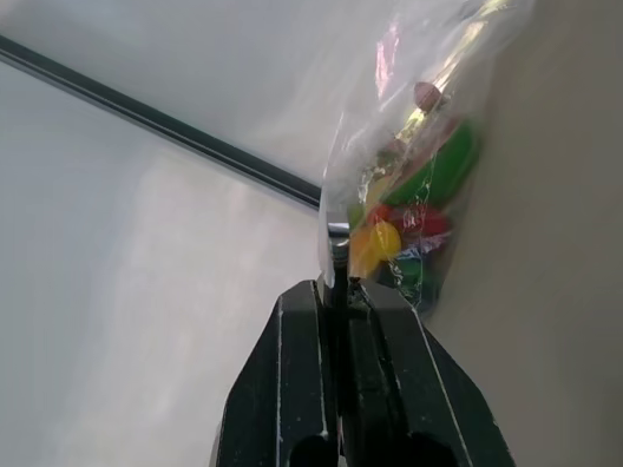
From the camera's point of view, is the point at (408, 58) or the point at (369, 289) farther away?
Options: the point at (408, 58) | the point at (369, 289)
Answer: the point at (408, 58)
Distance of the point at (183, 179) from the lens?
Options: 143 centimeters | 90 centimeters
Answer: 90 centimeters
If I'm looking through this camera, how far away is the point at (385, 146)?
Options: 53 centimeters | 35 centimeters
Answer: 53 centimeters
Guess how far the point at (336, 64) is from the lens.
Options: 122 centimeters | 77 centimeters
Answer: 77 centimeters
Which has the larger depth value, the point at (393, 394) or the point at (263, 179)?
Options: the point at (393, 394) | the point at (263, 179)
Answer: the point at (263, 179)
